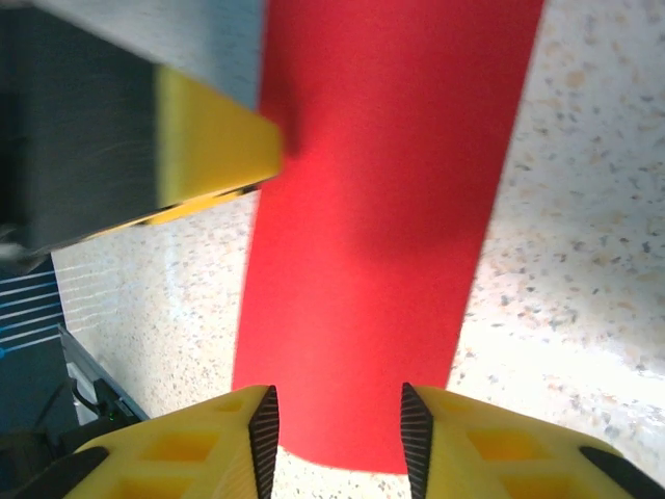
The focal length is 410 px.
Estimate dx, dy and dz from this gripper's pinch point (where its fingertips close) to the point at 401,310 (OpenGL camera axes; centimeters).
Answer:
(2.3, 1.4, -5.3)

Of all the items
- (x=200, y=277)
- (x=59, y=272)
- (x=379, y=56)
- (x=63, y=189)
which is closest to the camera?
(x=63, y=189)

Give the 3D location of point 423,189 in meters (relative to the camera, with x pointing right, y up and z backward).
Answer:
(0.029, 0.021, -0.132)

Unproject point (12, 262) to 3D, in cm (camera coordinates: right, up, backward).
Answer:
(-8.6, -0.2, -10.8)

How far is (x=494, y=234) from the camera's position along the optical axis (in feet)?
0.41

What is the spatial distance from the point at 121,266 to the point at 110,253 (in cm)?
2.7

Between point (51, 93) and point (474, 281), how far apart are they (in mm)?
127

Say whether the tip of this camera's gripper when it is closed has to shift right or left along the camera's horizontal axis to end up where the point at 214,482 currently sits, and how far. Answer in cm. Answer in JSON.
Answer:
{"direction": "left", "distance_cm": 1.8}

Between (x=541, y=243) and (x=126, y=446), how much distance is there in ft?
0.36

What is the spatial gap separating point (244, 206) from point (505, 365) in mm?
148

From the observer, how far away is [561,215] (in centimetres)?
10.9

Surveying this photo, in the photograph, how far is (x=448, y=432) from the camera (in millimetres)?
67

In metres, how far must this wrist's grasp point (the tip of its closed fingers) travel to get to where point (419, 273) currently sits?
0.06

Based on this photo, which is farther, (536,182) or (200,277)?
(200,277)

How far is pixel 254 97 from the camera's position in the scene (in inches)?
7.56

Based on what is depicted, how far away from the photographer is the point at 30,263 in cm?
11.0

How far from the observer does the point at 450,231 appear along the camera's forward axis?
0.429 feet

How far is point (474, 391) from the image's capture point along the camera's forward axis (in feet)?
0.46

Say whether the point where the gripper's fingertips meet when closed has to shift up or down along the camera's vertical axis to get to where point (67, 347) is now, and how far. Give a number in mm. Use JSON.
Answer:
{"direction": "down", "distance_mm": 121}

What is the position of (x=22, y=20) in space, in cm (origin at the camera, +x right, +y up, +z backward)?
(-7.2, 5.4, -9.3)

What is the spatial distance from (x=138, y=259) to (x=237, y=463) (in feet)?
1.05

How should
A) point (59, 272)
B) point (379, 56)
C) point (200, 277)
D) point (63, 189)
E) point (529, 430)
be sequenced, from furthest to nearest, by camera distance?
point (59, 272), point (200, 277), point (379, 56), point (63, 189), point (529, 430)

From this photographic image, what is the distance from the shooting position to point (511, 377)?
12.9cm

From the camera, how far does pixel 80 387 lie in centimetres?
62.9

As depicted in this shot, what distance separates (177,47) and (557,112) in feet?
0.70

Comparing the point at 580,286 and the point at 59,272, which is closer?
the point at 580,286

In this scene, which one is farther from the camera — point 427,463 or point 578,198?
point 578,198
